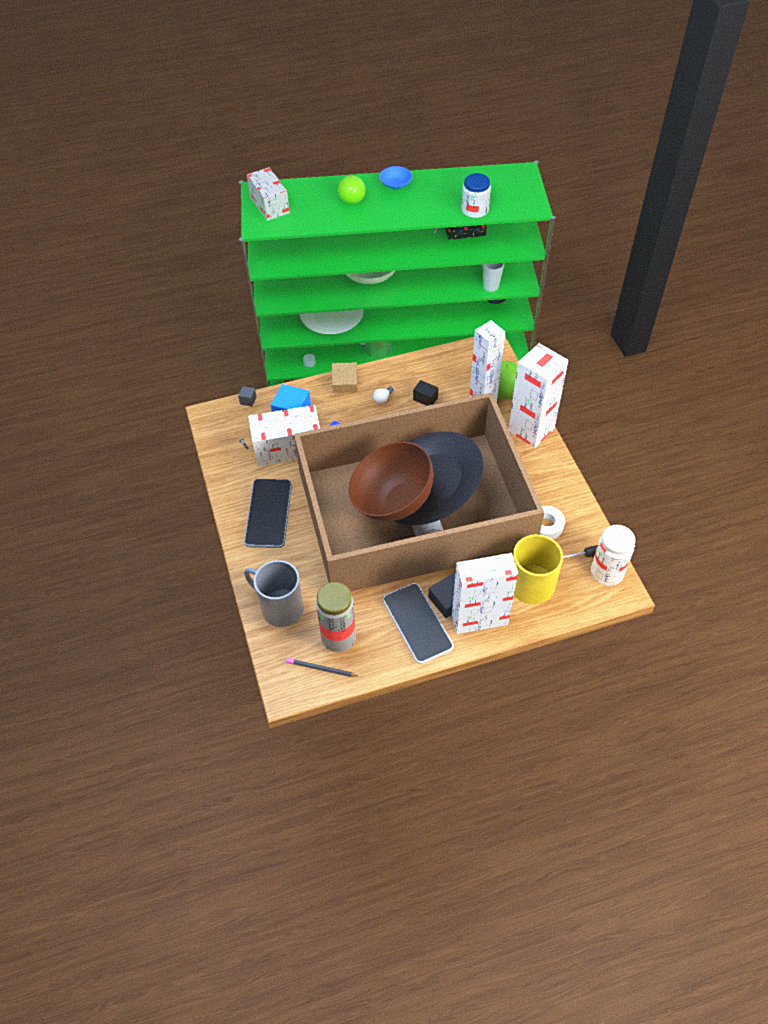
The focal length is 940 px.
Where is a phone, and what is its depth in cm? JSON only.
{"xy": [268, 513], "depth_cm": 184.1}
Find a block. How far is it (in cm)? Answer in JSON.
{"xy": [425, 393], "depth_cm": 198.1}
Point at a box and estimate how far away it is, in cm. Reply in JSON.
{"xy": [344, 377], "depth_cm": 201.9}
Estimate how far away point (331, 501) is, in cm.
186.1
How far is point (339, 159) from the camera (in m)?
3.966
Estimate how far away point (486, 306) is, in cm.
302.5
